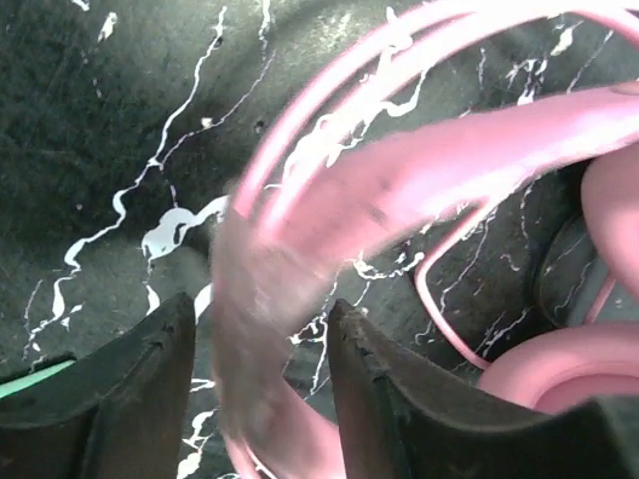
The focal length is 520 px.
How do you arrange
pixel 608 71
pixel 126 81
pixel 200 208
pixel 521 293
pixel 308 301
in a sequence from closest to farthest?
pixel 308 301 → pixel 126 81 → pixel 200 208 → pixel 608 71 → pixel 521 293

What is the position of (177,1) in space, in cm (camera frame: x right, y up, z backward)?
(-3.8, 6.4, -13.7)

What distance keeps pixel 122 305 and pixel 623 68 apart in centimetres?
19.7

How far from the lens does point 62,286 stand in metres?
0.16

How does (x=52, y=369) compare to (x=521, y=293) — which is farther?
(x=521, y=293)

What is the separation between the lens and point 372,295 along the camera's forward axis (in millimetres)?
208

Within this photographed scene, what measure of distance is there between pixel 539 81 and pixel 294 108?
0.09m

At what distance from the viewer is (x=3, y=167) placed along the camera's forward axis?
13.9 centimetres

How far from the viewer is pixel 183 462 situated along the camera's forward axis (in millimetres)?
215

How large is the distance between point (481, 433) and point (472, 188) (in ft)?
0.23

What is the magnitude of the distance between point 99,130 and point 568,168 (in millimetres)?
172

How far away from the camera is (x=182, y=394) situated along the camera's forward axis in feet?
0.43

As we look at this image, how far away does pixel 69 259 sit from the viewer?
158 mm

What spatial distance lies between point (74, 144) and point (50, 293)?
0.167 feet

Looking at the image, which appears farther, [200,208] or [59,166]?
[200,208]

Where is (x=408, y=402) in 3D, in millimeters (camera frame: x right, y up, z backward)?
(12, -23, -76)

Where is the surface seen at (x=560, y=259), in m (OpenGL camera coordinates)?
(0.103, -0.009, -0.235)

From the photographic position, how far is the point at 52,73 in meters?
0.13

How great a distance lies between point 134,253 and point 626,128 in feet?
0.44

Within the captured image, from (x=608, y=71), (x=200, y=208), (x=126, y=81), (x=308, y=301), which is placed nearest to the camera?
(x=308, y=301)

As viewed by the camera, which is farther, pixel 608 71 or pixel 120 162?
pixel 608 71

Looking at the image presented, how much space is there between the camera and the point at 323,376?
0.720 ft

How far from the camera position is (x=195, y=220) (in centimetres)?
16.7
